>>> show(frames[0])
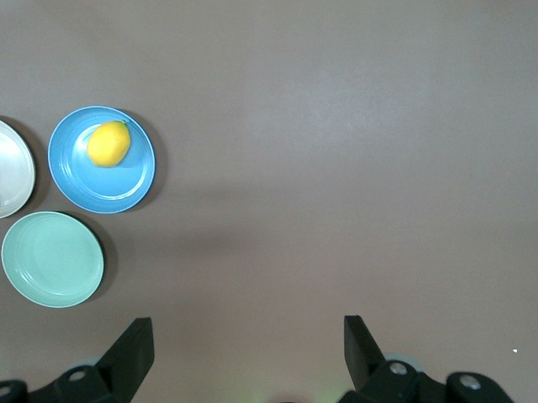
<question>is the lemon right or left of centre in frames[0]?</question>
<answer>left</answer>
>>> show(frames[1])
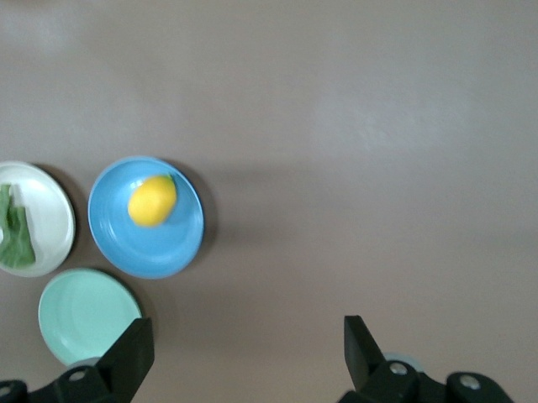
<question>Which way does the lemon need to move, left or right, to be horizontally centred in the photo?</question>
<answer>right</answer>
